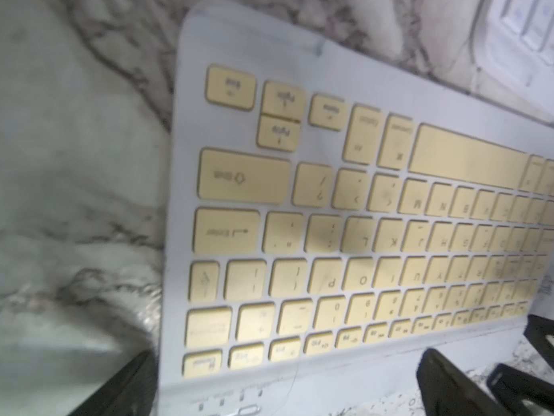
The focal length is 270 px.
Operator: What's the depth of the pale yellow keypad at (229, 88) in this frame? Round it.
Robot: 8 cm.
